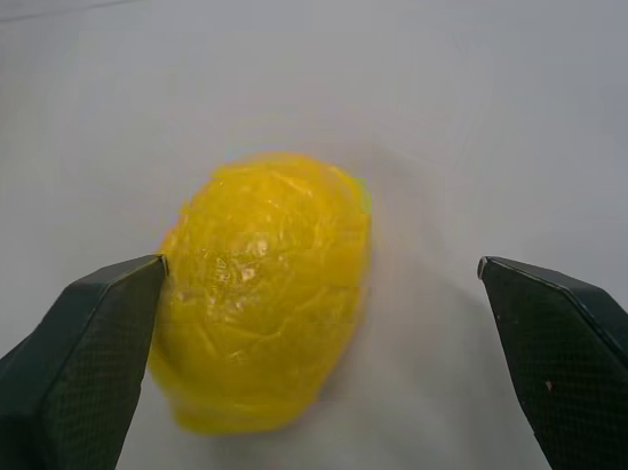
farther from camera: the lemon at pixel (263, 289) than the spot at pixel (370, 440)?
no

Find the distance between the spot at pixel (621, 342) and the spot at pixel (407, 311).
about 7.0 cm

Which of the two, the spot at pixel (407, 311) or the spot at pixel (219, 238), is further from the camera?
the spot at pixel (407, 311)

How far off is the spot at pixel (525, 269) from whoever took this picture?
about 8.9 cm

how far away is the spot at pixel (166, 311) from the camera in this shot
about 9.8 cm

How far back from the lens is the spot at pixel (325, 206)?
about 10.5 cm

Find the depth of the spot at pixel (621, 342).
about 6.4 cm

